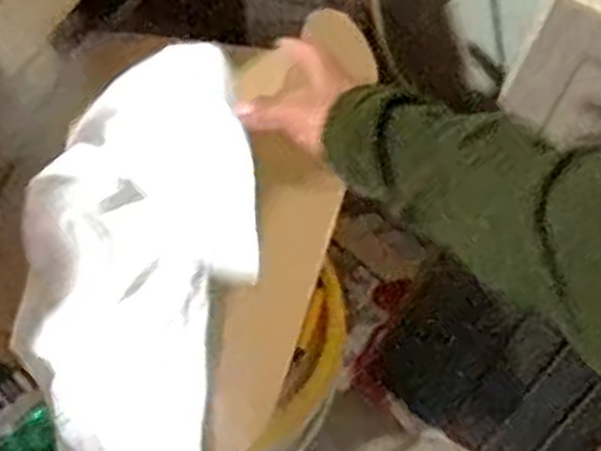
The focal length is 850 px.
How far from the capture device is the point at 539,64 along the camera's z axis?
35.15 inches

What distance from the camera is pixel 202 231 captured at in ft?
2.379

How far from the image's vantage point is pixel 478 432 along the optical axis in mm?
1235

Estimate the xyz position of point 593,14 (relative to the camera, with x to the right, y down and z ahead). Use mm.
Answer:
(295, -212, 850)

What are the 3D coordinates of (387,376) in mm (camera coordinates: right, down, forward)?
(129, 224, 1261)

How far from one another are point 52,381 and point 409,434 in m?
0.614

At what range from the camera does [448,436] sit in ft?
4.082

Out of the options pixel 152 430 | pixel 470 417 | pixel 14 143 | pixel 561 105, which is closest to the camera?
pixel 152 430

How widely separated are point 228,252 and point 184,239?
4.1 centimetres

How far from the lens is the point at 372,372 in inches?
49.69

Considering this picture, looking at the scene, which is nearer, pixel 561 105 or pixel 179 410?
pixel 179 410

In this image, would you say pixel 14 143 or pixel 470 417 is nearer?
pixel 14 143

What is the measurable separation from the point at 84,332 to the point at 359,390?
57.5 cm

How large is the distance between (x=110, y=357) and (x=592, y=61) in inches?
22.14

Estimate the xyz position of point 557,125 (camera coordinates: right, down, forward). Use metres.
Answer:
(0.276, -0.108, 0.910)

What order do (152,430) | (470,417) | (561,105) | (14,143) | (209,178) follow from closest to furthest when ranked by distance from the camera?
1. (209,178)
2. (152,430)
3. (561,105)
4. (14,143)
5. (470,417)

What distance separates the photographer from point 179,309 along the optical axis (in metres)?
0.746

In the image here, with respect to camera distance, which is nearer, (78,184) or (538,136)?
(78,184)

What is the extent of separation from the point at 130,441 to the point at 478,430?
0.618 metres

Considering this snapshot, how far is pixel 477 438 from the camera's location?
1.235 metres

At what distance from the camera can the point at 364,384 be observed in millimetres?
1261

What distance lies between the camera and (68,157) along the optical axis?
0.702 m

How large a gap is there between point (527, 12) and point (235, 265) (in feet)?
1.893
